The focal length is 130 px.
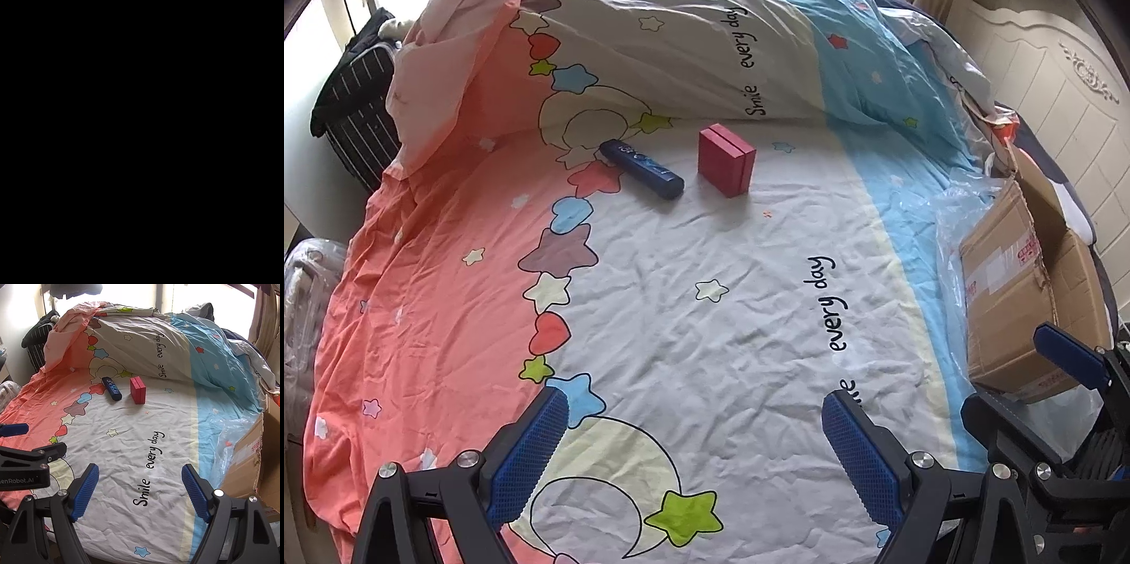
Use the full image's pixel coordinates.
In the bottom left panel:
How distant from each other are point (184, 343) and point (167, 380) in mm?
186

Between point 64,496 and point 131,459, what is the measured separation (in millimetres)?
266

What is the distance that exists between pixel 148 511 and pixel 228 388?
0.576 m

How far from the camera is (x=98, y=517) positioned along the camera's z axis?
236 millimetres

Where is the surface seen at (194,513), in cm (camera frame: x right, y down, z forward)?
(13.1, 21.0, 24.1)

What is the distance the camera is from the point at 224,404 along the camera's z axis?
0.472 m

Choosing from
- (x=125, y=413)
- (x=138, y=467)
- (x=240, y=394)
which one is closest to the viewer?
(x=138, y=467)

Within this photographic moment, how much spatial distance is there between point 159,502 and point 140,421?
23.8 cm

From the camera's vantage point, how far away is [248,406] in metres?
0.451

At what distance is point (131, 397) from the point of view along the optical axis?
0.476 metres

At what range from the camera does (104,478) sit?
0.975 ft

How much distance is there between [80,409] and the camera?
0.439 m

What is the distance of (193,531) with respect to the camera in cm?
21.3

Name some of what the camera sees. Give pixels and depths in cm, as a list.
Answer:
- bottle [112, 388]: 46.0 cm
- box [137, 390]: 40.8 cm

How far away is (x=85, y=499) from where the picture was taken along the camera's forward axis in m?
0.082

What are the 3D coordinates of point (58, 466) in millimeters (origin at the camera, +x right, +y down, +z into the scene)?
(-228, 117, 305)

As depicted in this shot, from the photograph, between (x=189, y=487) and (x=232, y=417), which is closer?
(x=189, y=487)

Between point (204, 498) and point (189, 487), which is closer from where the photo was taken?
point (204, 498)
